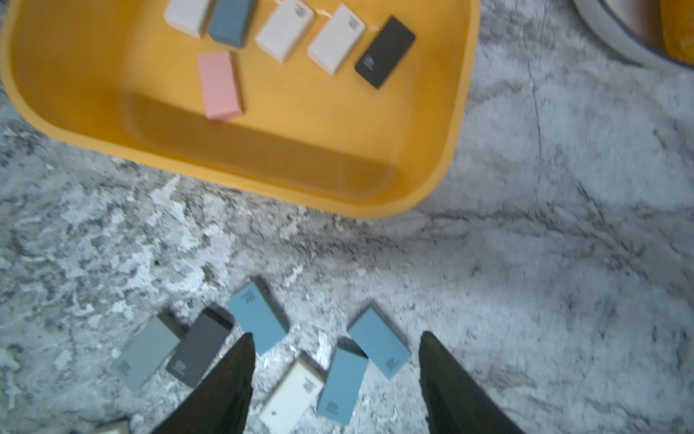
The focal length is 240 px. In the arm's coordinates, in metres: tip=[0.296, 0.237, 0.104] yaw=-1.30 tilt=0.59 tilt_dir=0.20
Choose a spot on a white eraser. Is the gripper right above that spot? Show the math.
White eraser: pixel (336, 39)
Going straight down, the gripper lands at: (333, 297)
Error right in the image ~ -0.001 m
Error up in the image ~ 0.184 m
Image right, in the arm's axes = (cos(yaw), sin(yaw)) = (cos(-1.30), sin(-1.30)) = (0.267, -0.964)
Image up, in the arm's axes = (-sin(yaw), cos(yaw)) = (0.964, 0.267)
Move = error right * image right + error up * image up = -0.001 * (0.267, -0.964) + 0.184 * (0.964, 0.267) = (0.177, 0.050) m
Goal = tip + move = (0.296, 0.237) + (0.177, 0.050) = (0.473, 0.287) m
Distance to move = sqrt(0.177**2 + 0.050**2) = 0.184 m
Lined up (within 0.02 m)? 0.184 >= 0.02, so no
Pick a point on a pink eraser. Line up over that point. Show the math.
Pink eraser: pixel (220, 91)
Going straight down, the gripper lands at: (333, 297)
Error right in the image ~ -0.087 m
Error up in the image ~ 0.145 m
Image right, in the arm's axes = (cos(yaw), sin(yaw)) = (cos(-1.30), sin(-1.30)) = (0.267, -0.964)
Image up, in the arm's axes = (-sin(yaw), cos(yaw)) = (0.964, 0.267)
Move = error right * image right + error up * image up = -0.087 * (0.267, -0.964) + 0.145 * (0.964, 0.267) = (0.117, 0.123) m
Goal = tip + move = (0.296, 0.237) + (0.117, 0.123) = (0.413, 0.360) m
Distance to move = sqrt(0.117**2 + 0.123**2) = 0.170 m
Lined up before the move (within 0.02 m)? 0.170 >= 0.02, so no
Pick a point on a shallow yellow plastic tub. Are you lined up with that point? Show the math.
Shallow yellow plastic tub: pixel (333, 145)
Going straight down, the gripper lands at: (333, 297)
Error right in the image ~ -0.001 m
Error up in the image ~ 0.111 m
Image right, in the arm's axes = (cos(yaw), sin(yaw)) = (cos(-1.30), sin(-1.30)) = (0.267, -0.964)
Image up, in the arm's axes = (-sin(yaw), cos(yaw)) = (0.964, 0.267)
Move = error right * image right + error up * image up = -0.001 * (0.267, -0.964) + 0.111 * (0.964, 0.267) = (0.107, 0.031) m
Goal = tip + move = (0.296, 0.237) + (0.107, 0.031) = (0.403, 0.268) m
Distance to move = sqrt(0.107**2 + 0.031**2) = 0.111 m
Lined up (within 0.02 m)? 0.111 >= 0.02, so no
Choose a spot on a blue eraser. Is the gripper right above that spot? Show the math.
Blue eraser: pixel (369, 330)
Going straight down, the gripper lands at: (333, 297)
Error right in the image ~ 0.026 m
Error up in the image ~ -0.021 m
Image right, in the arm's axes = (cos(yaw), sin(yaw)) = (cos(-1.30), sin(-1.30)) = (0.267, -0.964)
Image up, in the arm's axes = (-sin(yaw), cos(yaw)) = (0.964, 0.267)
Move = error right * image right + error up * image up = 0.026 * (0.267, -0.964) + (-0.021) * (0.964, 0.267) = (-0.013, -0.031) m
Goal = tip + move = (0.296, 0.237) + (-0.013, -0.031) = (0.283, 0.206) m
Distance to move = sqrt((-0.013)**2 + (-0.031)**2) = 0.034 m
Lined up (within 0.02 m)? 0.034 >= 0.02, so no
